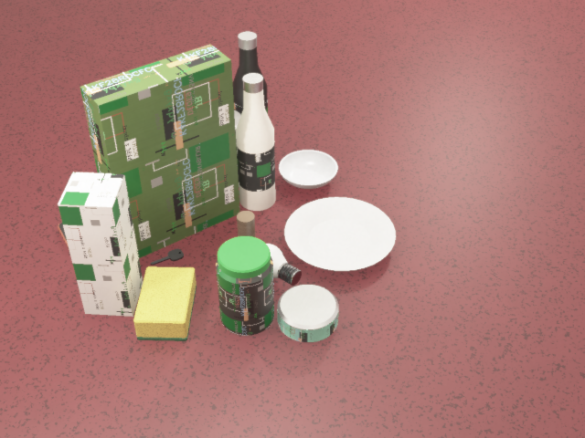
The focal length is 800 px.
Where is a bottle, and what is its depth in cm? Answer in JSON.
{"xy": [255, 149], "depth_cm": 122.3}
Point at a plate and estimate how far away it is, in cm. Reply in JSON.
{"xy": [340, 234], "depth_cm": 125.4}
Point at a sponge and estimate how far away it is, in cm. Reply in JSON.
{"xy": [165, 304], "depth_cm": 109.1}
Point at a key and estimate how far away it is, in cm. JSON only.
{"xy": [172, 256], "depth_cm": 121.5}
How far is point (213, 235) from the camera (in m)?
1.257
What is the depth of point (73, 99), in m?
1.564
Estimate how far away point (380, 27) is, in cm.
179.1
